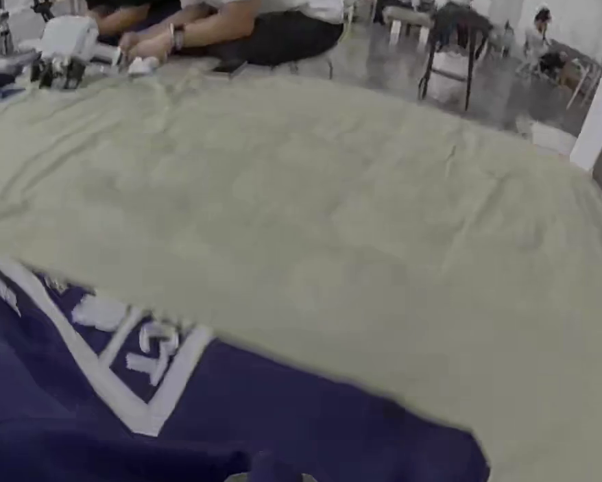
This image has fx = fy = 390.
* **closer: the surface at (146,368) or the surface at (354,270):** The surface at (146,368)
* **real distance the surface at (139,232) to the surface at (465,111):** 295cm
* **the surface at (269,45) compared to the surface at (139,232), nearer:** The surface at (139,232)
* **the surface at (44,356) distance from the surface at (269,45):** 111cm
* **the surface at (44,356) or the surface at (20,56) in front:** The surface at (44,356)
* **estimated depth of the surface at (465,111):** 278cm
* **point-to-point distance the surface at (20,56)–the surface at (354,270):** 144cm
